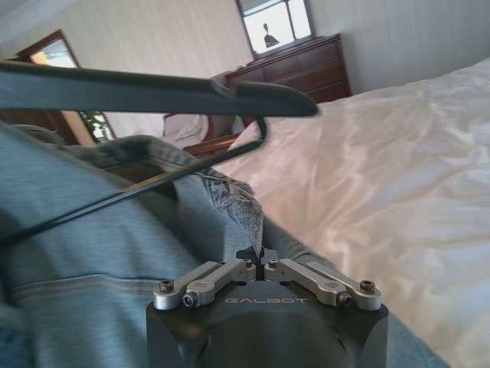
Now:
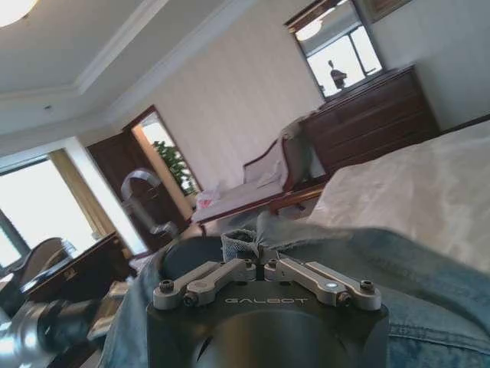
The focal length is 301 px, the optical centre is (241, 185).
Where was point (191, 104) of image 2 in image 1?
[108, 38]
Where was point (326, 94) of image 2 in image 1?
[256, 51]
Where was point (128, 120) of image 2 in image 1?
[26, 44]
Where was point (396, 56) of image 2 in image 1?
[326, 25]
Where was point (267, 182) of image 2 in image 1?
[187, 134]
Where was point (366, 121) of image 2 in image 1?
[290, 84]
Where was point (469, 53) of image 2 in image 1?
[386, 34]
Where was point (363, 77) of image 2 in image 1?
[292, 40]
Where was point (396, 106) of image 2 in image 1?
[319, 73]
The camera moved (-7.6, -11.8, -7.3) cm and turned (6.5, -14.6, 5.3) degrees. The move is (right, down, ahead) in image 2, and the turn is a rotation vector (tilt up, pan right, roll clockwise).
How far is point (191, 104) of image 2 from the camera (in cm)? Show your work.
In image 1: (108, 38)
Lens distortion: small
Corrected for the turn = (108, 38) rotated by (-6.5, 14.6, -5.3) degrees = (186, 95)
Shift in y = 95 - 104 = -9 px, too small to triangulate
Depth by eye ≈ 431.6 cm
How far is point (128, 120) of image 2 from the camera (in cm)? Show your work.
In image 1: (26, 44)
Lens distortion: small
Corrected for the turn = (26, 44) rotated by (-6.5, 14.6, -5.3) degrees = (123, 112)
Shift in y = 112 - 120 = -8 px, too small to triangulate
Depth by eye ≈ 499.1 cm
